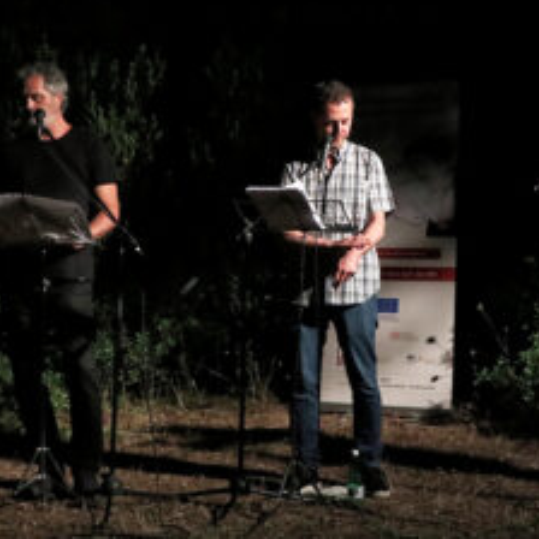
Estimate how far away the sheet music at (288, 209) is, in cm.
464.5
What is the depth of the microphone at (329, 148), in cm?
524.2
